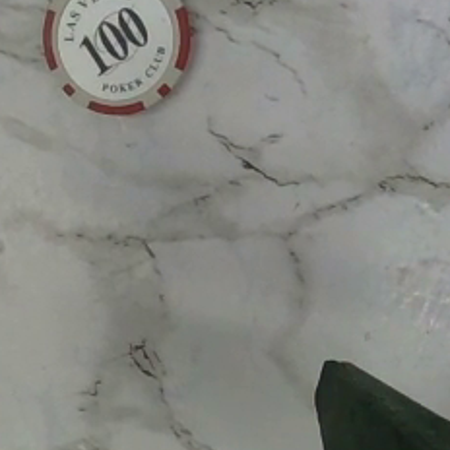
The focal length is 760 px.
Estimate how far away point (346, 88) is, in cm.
20.4
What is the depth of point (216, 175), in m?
0.218
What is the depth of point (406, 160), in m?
0.207
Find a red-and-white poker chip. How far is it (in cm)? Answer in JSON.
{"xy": [119, 43], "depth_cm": 20.5}
